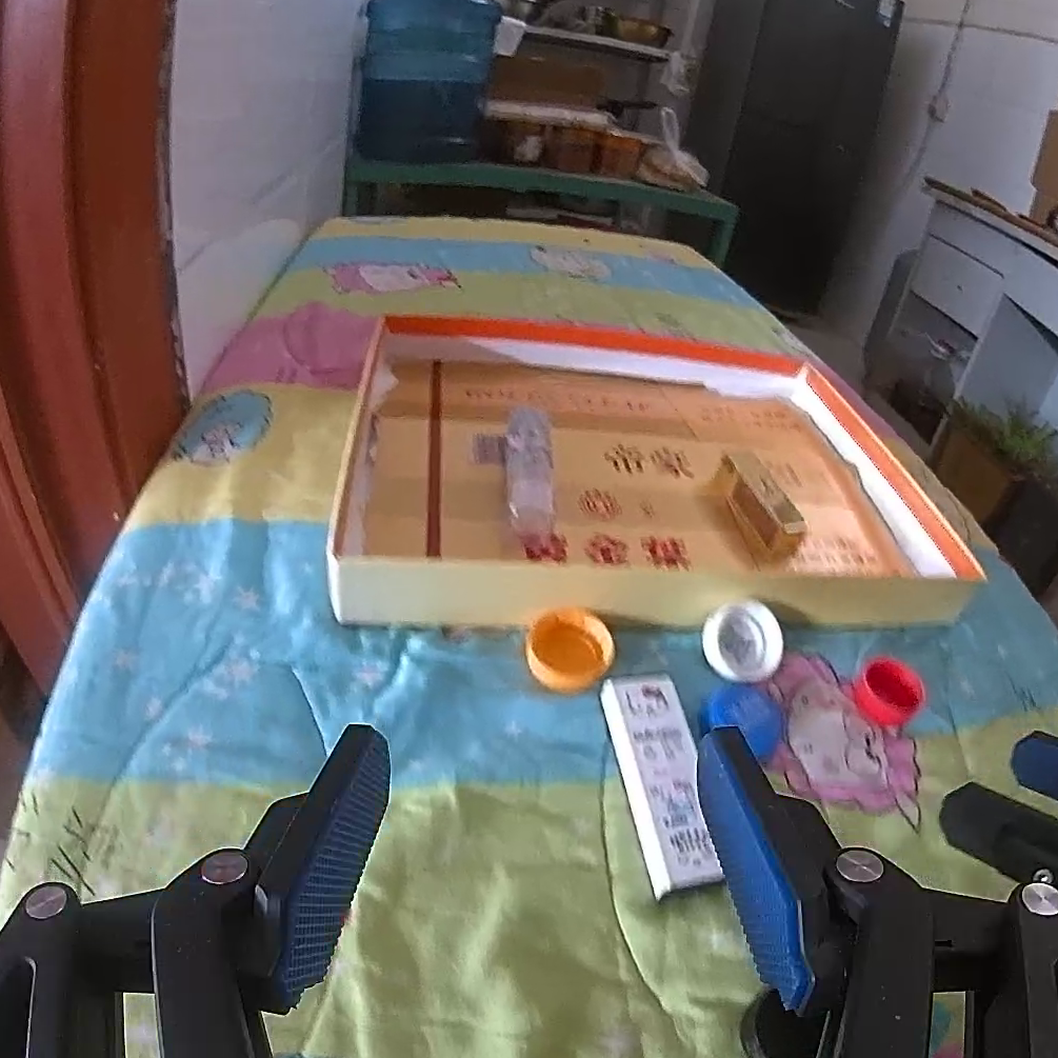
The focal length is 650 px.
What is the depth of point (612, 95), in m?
2.012
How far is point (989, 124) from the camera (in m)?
1.440
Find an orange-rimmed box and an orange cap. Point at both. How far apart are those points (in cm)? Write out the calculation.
Orange-rimmed box: at (404, 477), depth ≈ 30.1 cm
Orange cap: at (569, 643), depth ≈ 24.0 cm
Gap across the image ≈ 10.4 cm
Depth gap = 30.1 - 24.0 = 6.1 cm
Straight-line distance = √(gap across the image² + depth gap²) = √(10.4² + 6.1²) = 12.1 cm
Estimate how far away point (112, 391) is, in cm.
25.0
